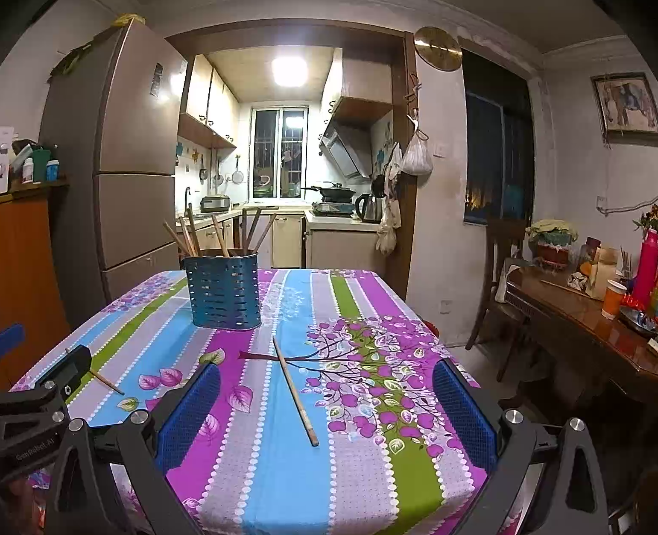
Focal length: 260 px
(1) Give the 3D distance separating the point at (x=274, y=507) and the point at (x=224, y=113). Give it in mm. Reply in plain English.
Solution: About 3168 mm apart.
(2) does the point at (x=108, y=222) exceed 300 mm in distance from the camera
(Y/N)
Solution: Y
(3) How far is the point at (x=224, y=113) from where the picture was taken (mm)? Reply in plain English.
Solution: 2404 mm.
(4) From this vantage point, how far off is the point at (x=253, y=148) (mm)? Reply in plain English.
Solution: That's 3303 mm.
